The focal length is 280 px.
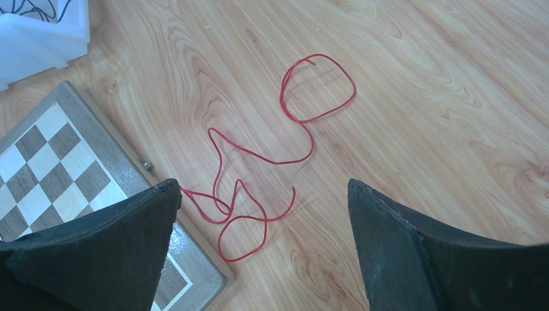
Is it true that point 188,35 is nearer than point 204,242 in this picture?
No

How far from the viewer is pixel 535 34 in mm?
239

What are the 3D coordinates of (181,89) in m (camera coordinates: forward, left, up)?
(0.302, 0.098, 0.071)

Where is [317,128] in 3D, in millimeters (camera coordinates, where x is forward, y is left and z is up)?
(259, -43, 23)

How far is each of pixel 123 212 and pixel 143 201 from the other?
0.040ft

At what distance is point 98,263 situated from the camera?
8.1 centimetres

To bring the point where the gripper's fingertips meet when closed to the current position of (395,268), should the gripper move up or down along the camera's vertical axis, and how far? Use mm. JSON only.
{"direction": "down", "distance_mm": 19}

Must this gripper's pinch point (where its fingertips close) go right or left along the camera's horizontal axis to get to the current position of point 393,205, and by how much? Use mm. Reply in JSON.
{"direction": "right", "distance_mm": 51}

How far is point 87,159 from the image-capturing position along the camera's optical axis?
0.275m

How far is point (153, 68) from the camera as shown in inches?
12.52

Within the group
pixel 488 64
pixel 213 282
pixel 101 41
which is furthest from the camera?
pixel 101 41

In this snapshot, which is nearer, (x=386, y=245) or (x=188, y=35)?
(x=386, y=245)

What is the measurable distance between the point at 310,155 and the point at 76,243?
0.202 m

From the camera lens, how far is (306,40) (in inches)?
11.20

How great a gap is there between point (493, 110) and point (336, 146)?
13.3 centimetres

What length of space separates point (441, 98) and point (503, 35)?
3.15 inches

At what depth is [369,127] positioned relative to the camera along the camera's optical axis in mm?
249

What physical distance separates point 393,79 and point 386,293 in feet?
0.692

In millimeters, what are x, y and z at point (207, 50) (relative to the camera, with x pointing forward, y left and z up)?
(308, 71, 114)

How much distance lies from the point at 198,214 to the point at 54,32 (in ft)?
0.821

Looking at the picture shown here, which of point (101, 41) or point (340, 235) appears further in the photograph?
point (101, 41)

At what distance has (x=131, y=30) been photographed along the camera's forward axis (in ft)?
1.116

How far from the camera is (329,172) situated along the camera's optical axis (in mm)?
246

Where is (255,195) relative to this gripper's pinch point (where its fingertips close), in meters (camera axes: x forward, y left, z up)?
(0.106, 0.009, -0.020)

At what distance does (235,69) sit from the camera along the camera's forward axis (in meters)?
0.294

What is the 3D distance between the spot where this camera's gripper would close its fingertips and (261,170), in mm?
111

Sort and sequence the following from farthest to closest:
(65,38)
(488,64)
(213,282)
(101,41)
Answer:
(101,41) > (65,38) > (488,64) > (213,282)
